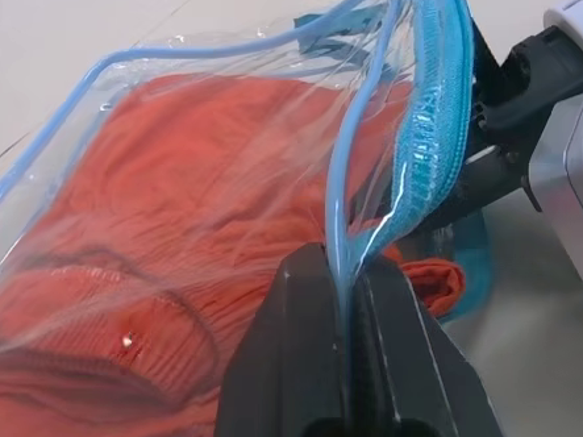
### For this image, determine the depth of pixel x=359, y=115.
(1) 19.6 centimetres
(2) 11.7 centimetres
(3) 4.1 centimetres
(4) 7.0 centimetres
(2)

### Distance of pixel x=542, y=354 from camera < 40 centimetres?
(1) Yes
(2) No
(1)

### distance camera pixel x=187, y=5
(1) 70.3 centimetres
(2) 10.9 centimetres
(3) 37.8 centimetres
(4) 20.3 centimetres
(3)

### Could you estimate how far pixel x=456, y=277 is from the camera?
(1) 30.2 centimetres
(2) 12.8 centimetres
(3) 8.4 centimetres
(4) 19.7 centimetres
(2)

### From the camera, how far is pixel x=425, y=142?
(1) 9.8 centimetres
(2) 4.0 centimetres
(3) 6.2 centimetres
(1)

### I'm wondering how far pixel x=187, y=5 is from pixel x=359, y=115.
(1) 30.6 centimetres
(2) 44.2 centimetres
(1)

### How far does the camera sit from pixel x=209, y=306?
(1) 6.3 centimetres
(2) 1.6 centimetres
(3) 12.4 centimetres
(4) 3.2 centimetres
(3)

